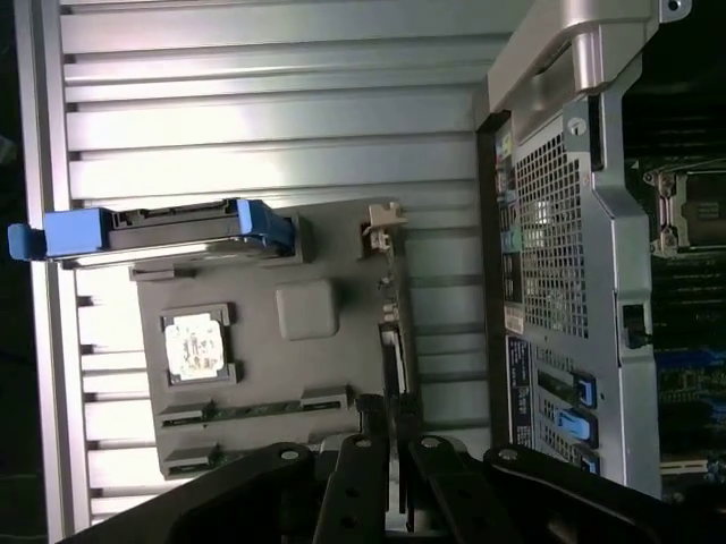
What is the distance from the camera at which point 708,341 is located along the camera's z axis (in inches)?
13.82

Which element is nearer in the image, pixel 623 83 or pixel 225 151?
pixel 623 83

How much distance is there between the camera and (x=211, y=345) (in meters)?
0.343

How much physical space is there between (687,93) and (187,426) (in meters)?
0.463

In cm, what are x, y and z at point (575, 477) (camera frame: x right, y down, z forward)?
(4.4, 4.2, 9.2)

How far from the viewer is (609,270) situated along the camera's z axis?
0.202 m

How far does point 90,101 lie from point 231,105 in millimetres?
117

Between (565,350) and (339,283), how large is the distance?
0.173 m

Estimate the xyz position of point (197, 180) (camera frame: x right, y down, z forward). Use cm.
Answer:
(-13.4, -7.9, 36.3)

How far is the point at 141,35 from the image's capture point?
0.362m

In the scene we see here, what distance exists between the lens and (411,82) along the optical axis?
0.365 m

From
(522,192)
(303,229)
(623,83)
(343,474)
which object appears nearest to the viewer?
(343,474)

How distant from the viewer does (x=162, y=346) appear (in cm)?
35.6

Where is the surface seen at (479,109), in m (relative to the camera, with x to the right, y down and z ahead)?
(0.089, -0.128, 0.339)

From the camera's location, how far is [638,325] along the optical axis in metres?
0.200

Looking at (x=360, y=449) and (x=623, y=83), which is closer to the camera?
(x=360, y=449)

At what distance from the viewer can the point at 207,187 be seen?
363mm

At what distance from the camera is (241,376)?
13.99 inches

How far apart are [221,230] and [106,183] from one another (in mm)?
215

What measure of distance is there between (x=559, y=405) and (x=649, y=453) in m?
0.098

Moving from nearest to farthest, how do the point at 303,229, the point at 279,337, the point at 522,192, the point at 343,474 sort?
the point at 343,474
the point at 522,192
the point at 303,229
the point at 279,337

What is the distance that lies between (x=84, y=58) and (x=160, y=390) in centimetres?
28.0

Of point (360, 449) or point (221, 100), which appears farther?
point (221, 100)
